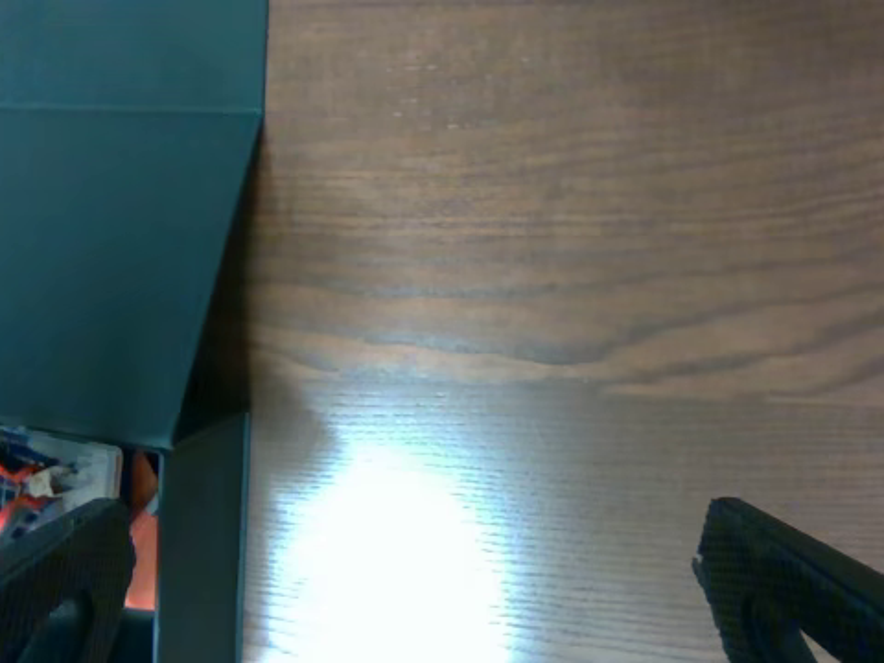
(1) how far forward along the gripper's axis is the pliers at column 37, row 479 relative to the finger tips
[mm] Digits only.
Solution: 206
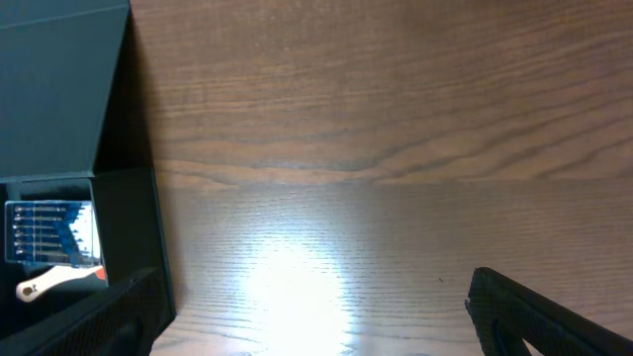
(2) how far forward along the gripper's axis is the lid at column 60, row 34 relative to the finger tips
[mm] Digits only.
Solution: 290
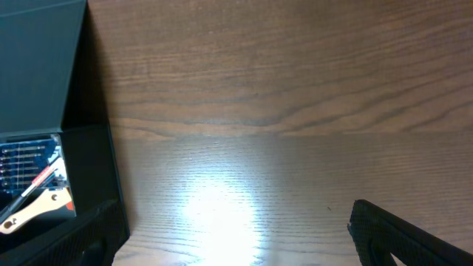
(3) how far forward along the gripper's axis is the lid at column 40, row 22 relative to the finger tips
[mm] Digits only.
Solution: 277
